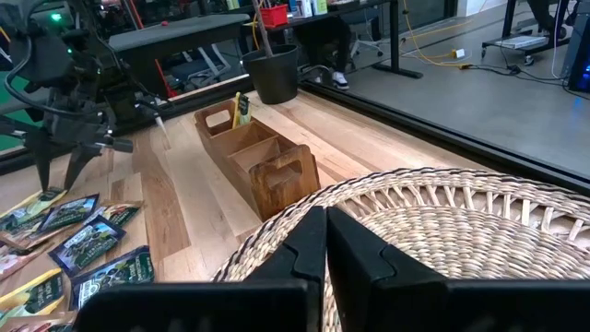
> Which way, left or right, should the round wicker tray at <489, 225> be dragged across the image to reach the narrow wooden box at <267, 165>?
Left
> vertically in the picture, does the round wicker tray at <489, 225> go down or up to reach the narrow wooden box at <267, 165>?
Up
